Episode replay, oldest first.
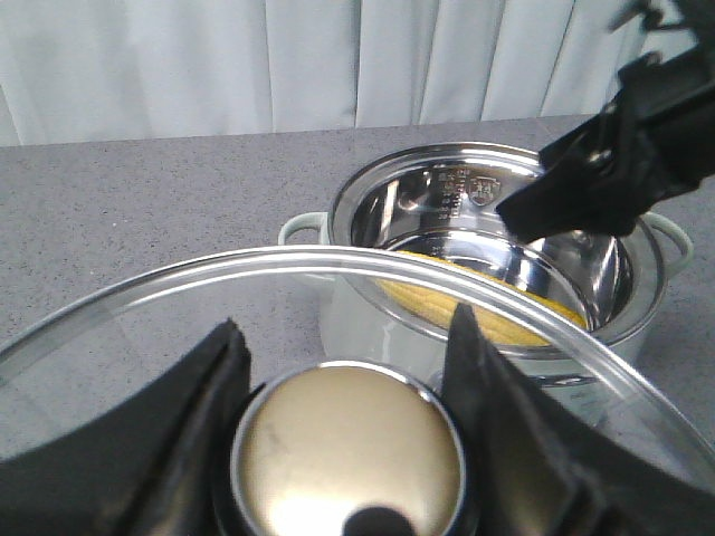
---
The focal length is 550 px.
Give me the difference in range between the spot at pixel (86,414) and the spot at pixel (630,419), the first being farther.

Roughly 9 inches

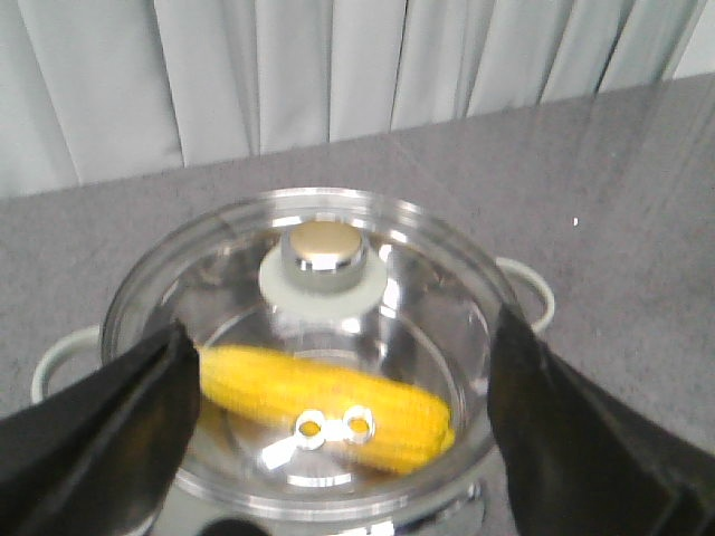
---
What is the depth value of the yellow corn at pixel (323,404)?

Roughly 10 inches

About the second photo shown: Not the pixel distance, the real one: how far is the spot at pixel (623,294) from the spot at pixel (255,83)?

Roughly 18 inches

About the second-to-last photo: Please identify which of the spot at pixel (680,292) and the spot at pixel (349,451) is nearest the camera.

The spot at pixel (349,451)

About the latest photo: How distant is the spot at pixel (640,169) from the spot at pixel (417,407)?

Roughly 23 inches

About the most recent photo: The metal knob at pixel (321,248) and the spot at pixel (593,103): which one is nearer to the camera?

The metal knob at pixel (321,248)

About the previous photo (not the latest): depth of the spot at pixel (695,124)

Roughly 10 inches

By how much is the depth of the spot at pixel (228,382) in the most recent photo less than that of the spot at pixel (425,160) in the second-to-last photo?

8 inches

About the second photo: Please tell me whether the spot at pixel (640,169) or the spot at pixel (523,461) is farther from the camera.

The spot at pixel (640,169)

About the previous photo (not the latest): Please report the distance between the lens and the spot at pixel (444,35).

Roughly 28 inches

